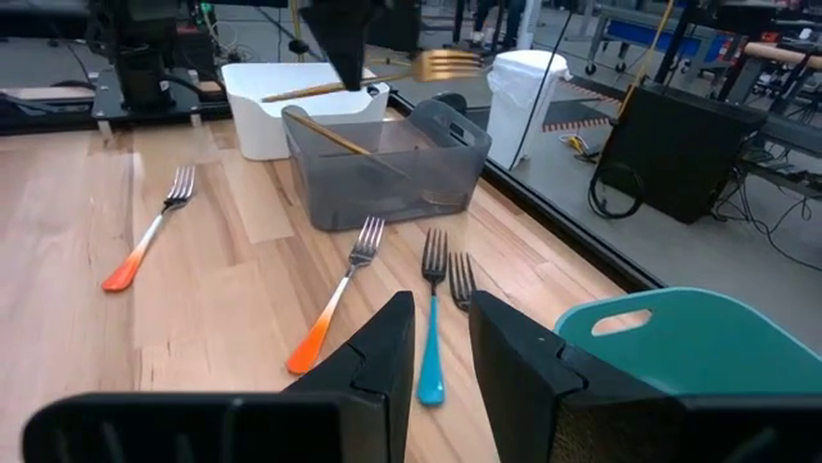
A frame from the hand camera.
Are the gripper and the blue-handled fork at <434, 251> aligned to within 0.05 metres? Write 1 for yes and 0 for no. 0
Where does the slim metal fork at <303, 358> sit, left or right, with respect to the gripper? Left, as far as I can tell.
In order to align with the teal plastic bin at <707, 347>, should the arm translate left or right? I'd say right.
Determine if the end effector, advanced 0.06 metres along its pointing direction, would still be short of the slim metal fork at <303, 358>. Write 1 for yes and 0 for no. 1
In the wrist camera image, does the gripper need to move up or down to point straight at the slim metal fork at <303, 358>? Down in the wrist-cam view.
